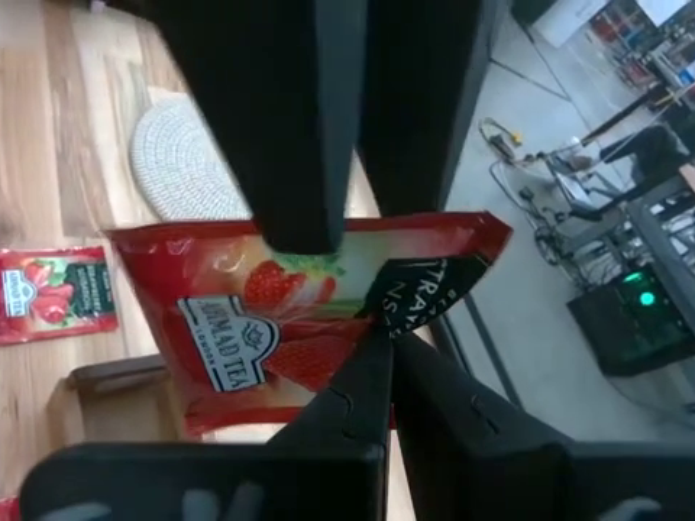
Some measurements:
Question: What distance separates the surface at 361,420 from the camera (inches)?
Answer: Roughly 2.5 inches.

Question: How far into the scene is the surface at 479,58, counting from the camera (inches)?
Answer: Roughly 3.5 inches.

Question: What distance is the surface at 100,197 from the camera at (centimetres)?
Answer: Roughly 37.7 centimetres.

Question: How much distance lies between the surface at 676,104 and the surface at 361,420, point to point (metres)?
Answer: Roughly 3.345 metres.

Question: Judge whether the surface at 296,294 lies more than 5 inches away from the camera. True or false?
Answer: False.

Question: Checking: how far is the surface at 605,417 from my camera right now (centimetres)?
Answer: Roughly 233.4 centimetres.

